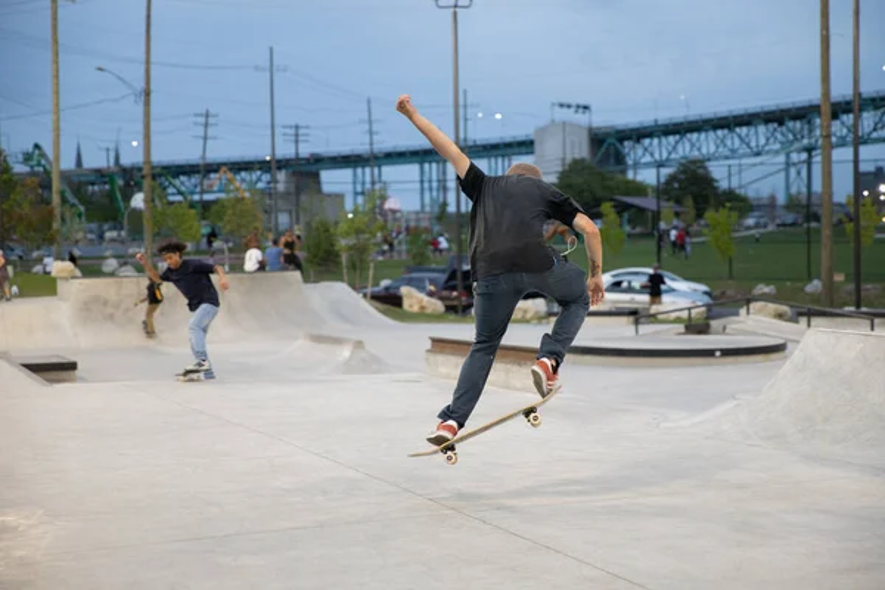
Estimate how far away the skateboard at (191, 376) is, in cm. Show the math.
Opposite edges: (176, 375), (204, 376)
Actual size ≈ 34.9 cm
Apparent size = √((204 − 176)² + (376 − 375)²) = 28 px
Focal length ≈ 1230 px
Depth = focal length × actual size / apparent size = 1230 × 34.9 / 28 = 1533.1 cm
